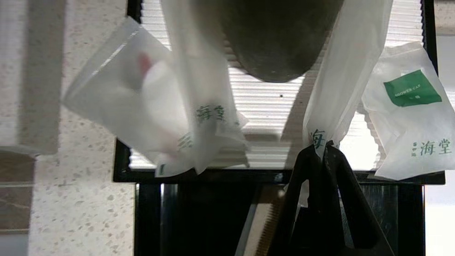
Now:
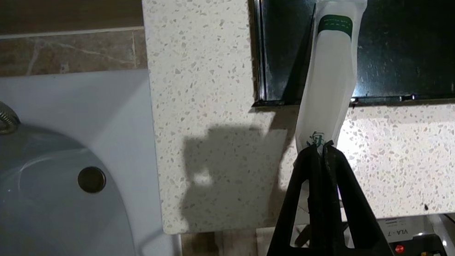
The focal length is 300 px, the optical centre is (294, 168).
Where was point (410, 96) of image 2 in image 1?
out of view
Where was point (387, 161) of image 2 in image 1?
out of view
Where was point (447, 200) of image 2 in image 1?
out of view
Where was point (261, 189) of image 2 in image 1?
out of view
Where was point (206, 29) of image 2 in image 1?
out of view
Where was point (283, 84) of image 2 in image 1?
out of view
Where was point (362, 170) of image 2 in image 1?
out of view
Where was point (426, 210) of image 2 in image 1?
out of view
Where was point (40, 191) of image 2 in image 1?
out of view
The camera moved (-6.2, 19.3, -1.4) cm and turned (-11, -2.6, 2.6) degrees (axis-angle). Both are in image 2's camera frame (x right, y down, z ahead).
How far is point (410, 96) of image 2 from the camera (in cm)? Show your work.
In image 1: out of view, so can't triangulate
Depth by eye ≈ 27.2 cm
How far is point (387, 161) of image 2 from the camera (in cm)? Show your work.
In image 1: out of view, so can't triangulate
Depth by eye ≈ 28.7 cm
